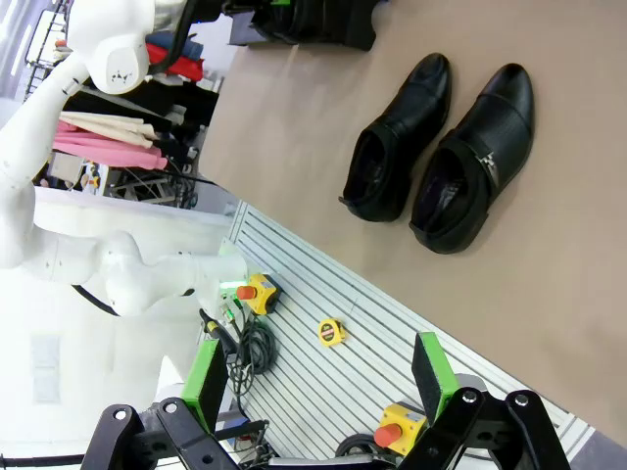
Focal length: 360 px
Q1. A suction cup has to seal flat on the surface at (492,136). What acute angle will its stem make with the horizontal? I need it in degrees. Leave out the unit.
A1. 50

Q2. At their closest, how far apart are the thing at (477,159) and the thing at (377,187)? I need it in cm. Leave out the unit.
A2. 5.2

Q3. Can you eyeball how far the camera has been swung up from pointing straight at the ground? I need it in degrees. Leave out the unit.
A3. 45

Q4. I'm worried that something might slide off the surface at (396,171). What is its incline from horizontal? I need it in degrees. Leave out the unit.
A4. 87

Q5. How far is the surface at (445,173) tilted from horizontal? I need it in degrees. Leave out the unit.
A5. 27

